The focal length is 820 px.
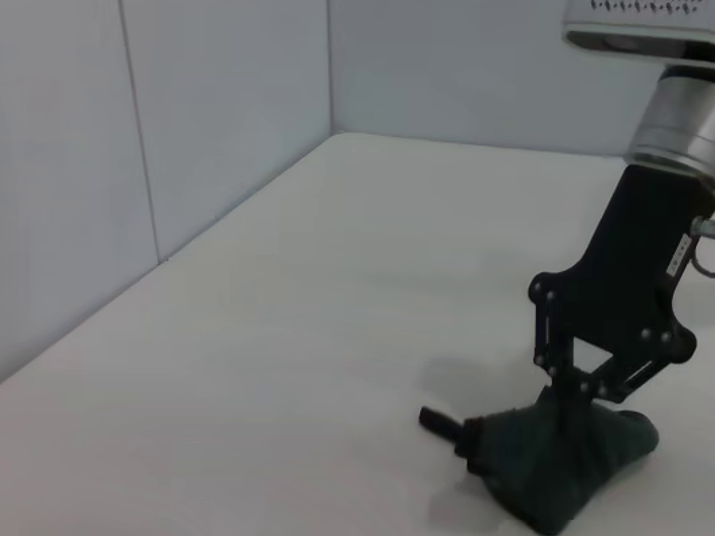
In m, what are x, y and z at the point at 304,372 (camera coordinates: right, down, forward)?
(-0.037, 0.073, 0.572)

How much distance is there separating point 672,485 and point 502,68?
585 mm

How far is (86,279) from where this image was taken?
63.5cm

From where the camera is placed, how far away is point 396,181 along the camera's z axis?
2.951ft

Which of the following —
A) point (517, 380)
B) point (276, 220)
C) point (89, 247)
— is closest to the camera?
point (517, 380)

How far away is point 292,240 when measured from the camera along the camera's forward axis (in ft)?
2.503

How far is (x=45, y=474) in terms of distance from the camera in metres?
0.477

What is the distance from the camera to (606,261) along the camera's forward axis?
17.19 inches

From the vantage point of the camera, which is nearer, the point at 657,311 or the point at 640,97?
the point at 657,311

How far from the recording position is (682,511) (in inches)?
17.95

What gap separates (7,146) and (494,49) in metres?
0.574

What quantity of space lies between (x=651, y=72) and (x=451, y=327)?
439 millimetres

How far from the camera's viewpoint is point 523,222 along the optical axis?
79.7cm

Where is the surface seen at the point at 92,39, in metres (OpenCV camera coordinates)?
(-0.193, -0.166, 0.601)

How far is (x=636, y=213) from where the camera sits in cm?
43.0

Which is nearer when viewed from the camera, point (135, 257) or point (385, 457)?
point (385, 457)

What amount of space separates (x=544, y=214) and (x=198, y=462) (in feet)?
1.522

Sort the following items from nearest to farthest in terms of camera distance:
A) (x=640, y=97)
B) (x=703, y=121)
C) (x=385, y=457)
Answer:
(x=703, y=121) → (x=385, y=457) → (x=640, y=97)

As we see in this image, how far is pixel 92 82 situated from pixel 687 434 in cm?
47.4

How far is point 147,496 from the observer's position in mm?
462

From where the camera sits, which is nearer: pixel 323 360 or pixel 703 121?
pixel 703 121

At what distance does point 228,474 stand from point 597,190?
0.549 metres

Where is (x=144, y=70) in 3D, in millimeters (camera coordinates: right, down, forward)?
(-171, -159, 663)
